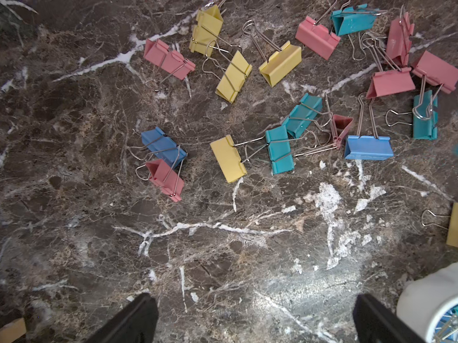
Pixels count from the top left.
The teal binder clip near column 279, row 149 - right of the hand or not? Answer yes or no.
Yes
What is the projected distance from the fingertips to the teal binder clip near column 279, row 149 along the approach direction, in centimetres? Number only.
18.6
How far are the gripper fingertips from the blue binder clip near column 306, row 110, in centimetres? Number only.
21.9
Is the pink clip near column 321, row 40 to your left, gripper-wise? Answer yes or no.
No
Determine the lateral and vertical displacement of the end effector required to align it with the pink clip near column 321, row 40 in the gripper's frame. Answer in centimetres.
8.1 to the right; 12.1 up
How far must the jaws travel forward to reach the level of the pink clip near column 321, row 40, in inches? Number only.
9.4
